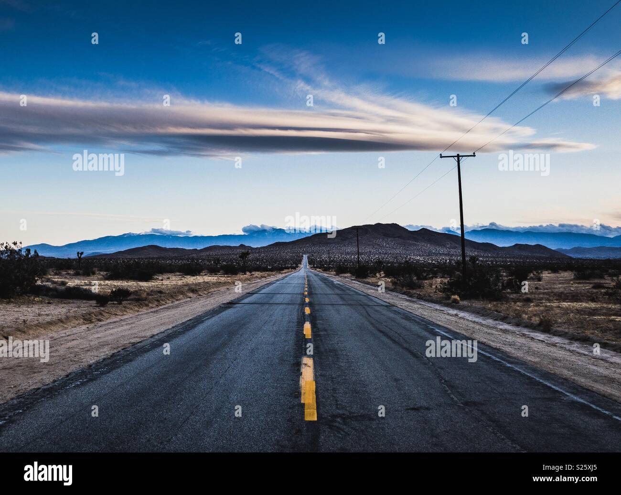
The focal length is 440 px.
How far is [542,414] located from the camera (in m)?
5.42

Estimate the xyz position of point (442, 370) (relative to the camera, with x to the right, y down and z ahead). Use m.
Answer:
(2.35, 2.19, 7.77)

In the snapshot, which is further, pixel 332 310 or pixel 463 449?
pixel 332 310

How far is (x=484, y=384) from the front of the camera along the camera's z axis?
6852mm

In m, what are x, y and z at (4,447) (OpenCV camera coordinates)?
(-2.97, 1.94, 4.23)

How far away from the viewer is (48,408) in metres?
5.48

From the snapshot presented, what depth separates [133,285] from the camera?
35094mm

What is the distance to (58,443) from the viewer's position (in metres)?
4.37

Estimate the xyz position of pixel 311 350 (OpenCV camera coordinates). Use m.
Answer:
(0.02, 2.23, 9.41)

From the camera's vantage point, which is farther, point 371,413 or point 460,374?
point 460,374

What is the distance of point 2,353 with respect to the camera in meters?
9.76

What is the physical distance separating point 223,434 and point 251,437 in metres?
0.32

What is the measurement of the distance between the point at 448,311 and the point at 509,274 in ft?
121

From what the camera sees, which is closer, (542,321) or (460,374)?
(460,374)

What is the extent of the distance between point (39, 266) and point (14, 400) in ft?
67.4

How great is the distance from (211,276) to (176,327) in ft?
148

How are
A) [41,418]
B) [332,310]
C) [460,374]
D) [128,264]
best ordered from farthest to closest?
[128,264] → [332,310] → [460,374] → [41,418]

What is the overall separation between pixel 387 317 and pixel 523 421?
35.1 feet

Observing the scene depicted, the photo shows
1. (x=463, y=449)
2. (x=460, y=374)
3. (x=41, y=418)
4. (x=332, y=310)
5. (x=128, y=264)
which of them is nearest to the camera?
(x=463, y=449)

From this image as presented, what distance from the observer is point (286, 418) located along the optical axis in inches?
200

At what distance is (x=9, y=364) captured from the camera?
27.8 feet

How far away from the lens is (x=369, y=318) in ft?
49.6

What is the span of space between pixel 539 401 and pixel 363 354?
146 inches
